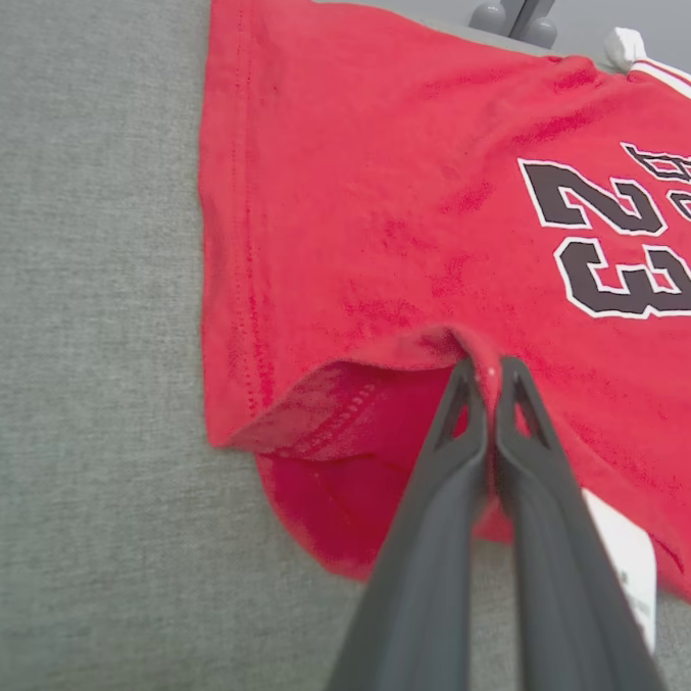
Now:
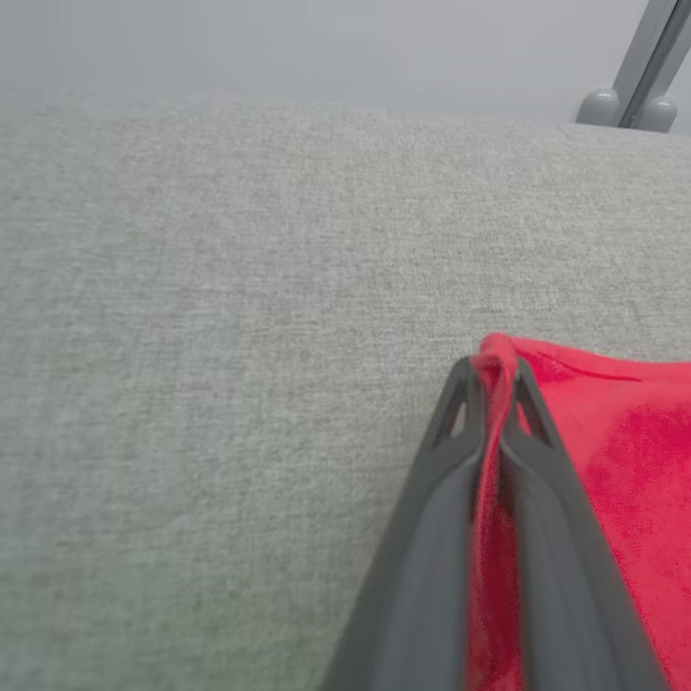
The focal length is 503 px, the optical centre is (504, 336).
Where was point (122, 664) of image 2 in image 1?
[103, 258]
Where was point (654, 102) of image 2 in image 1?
[537, 22]
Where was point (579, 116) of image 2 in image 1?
[471, 22]
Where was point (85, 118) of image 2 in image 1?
out of view
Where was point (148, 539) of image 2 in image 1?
[113, 206]
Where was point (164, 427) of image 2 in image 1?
[118, 155]
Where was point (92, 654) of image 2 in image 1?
[84, 252]
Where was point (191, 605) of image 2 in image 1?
[142, 238]
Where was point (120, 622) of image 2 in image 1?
[100, 240]
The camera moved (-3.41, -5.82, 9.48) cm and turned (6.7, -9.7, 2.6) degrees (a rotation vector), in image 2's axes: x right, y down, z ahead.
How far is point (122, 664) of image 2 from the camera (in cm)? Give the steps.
Match in image 1: (103, 258)
Lens distortion: too large to triangulate
Estimated depth: about 8.5 cm
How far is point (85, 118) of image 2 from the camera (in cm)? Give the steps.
Match in image 1: out of view, so can't triangulate
Estimated depth: about 17.4 cm
